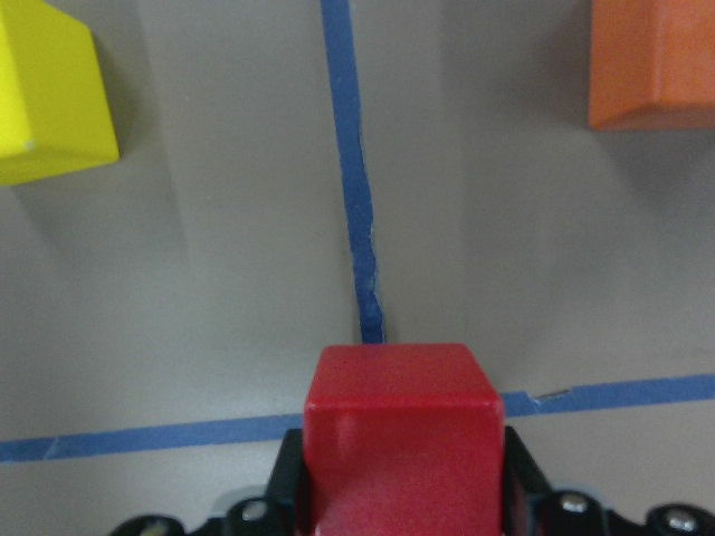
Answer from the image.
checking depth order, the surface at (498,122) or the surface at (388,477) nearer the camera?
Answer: the surface at (388,477)
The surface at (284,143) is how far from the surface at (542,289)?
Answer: approximately 108 mm
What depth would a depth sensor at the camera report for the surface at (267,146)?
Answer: approximately 190 mm
